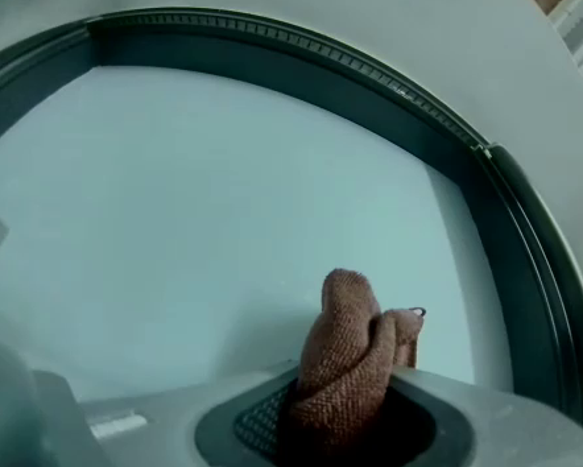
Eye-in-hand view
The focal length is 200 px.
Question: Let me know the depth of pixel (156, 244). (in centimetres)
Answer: In this image, the depth of pixel (156, 244) is roughly 12.0 cm.

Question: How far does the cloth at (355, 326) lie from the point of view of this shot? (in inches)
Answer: The cloth at (355, 326) has a depth from the camera of 2.9 in.

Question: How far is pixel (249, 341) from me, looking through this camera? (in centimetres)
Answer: Along the camera's viewing axis, pixel (249, 341) is 10.2 cm out.

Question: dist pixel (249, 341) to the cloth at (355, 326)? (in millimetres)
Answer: Taking depth into account, pixel (249, 341) and the cloth at (355, 326) are 60 mm apart.

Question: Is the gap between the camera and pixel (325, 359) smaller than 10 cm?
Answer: yep

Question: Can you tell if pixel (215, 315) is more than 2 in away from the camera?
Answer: yep

